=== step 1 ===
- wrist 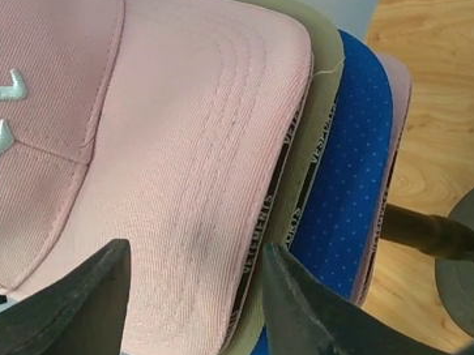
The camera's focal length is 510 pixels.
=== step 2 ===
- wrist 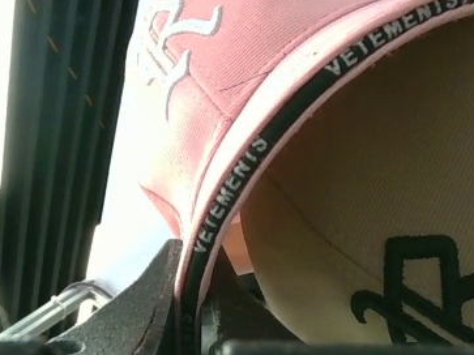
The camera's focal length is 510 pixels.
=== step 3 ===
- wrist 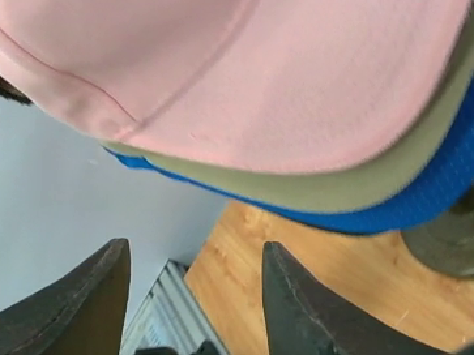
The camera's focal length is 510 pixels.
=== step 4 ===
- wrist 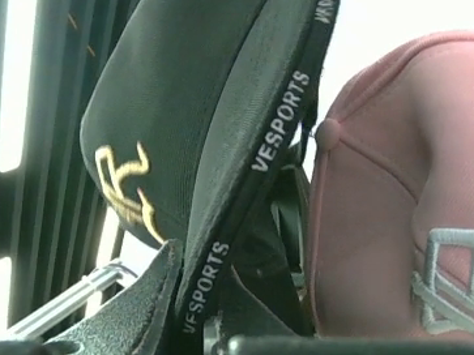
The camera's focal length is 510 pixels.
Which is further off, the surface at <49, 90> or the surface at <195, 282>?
It's the surface at <49, 90>.

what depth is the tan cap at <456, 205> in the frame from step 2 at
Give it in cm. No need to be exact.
Roughly 13 cm.

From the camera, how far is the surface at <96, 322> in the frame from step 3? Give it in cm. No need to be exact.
That's 10 cm.

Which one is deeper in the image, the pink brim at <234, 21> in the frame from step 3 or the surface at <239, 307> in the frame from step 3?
The surface at <239, 307> in the frame from step 3 is the more distant one.

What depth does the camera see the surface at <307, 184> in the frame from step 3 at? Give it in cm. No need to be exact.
Maybe 23 cm.

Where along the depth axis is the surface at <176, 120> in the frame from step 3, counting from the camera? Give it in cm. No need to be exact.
That's 23 cm.

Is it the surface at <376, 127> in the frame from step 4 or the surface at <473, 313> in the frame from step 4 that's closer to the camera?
The surface at <473, 313> in the frame from step 4, I think.

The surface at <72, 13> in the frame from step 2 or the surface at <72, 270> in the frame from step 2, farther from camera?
The surface at <72, 270> in the frame from step 2 is more distant.

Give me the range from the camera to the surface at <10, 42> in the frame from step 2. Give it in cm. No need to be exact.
204 cm from the camera.

